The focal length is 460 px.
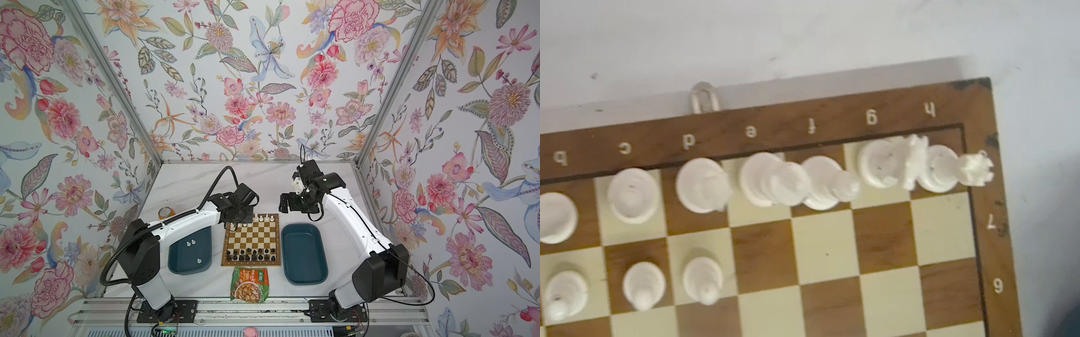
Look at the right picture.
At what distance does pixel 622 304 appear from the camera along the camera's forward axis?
6.64 inches

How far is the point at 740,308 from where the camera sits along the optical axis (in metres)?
0.18

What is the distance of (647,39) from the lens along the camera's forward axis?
184 millimetres

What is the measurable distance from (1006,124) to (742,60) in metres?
0.13

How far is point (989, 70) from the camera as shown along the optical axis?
0.781 ft

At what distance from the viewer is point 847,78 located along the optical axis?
215 mm

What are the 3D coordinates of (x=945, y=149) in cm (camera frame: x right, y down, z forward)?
(5.2, -0.8, 20.8)

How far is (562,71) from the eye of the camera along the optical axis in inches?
6.78

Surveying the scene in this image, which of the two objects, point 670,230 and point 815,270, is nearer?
point 670,230

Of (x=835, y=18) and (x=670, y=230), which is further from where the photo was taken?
(x=835, y=18)

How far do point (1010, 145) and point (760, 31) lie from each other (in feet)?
0.42

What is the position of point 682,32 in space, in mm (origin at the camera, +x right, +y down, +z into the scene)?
(-55, -55, 190)

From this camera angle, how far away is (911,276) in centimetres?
20.9

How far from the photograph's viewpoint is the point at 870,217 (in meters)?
0.20

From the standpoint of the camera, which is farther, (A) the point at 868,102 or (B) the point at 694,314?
(A) the point at 868,102

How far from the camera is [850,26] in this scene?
8.48 inches

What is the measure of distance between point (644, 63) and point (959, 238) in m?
0.15

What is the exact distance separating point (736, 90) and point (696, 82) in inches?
0.71

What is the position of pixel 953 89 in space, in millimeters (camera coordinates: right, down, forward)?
(57, -32, 214)

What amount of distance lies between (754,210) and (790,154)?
0.03 m

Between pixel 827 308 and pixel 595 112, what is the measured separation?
0.12m
